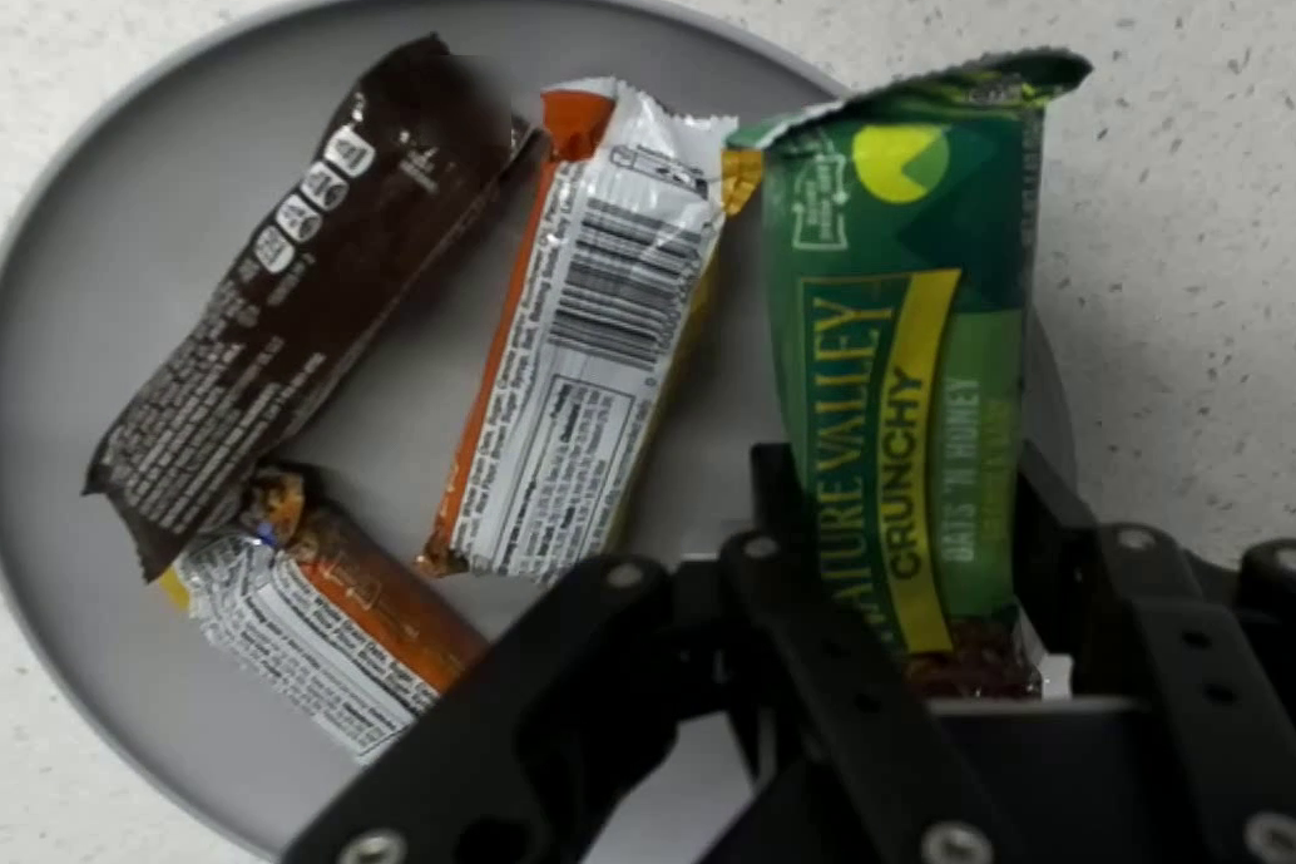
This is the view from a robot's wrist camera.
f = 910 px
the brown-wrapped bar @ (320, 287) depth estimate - 183 millimetres
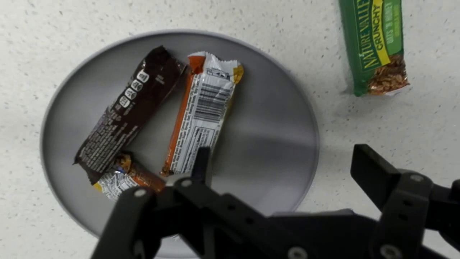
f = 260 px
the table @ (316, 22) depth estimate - 226 millimetres
